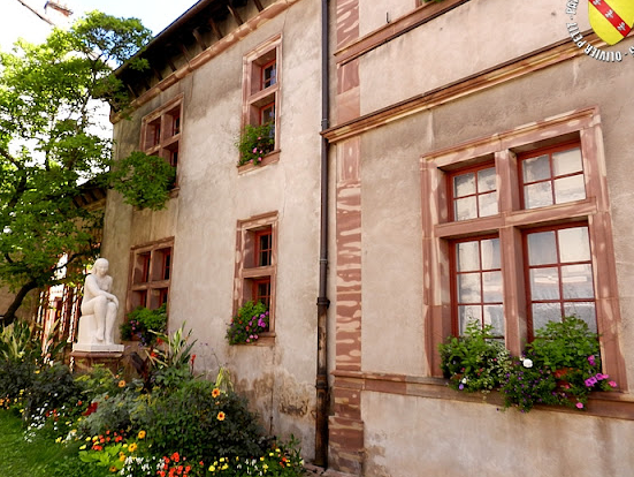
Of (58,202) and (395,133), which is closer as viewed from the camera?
(395,133)

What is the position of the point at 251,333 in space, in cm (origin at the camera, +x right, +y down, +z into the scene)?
(-95, 138, 733)

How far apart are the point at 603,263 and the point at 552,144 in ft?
4.11

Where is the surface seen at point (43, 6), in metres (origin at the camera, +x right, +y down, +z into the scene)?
(-9.46, -8.01, 17.19)

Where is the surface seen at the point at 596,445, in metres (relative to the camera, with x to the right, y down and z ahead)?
(2.19, 1.62, 4.04)

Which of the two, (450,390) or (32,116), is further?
(32,116)

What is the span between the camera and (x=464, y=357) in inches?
189

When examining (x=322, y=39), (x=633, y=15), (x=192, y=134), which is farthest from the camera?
(x=192, y=134)

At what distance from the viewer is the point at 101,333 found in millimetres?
8224

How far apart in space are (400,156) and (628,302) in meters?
2.71

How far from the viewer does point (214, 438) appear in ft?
16.8

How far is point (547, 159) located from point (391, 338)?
2363mm

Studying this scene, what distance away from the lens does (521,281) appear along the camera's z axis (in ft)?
15.6

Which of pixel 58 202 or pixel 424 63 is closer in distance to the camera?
pixel 424 63

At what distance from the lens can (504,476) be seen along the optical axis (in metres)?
4.47

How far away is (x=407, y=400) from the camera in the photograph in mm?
5214

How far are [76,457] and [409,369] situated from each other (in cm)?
361

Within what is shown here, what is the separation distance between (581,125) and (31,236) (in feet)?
31.3

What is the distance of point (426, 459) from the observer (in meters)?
4.98

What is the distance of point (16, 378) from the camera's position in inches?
331

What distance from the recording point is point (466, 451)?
186 inches

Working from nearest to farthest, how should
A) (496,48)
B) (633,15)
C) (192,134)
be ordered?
(633,15), (496,48), (192,134)

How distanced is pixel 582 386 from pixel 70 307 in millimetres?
12375
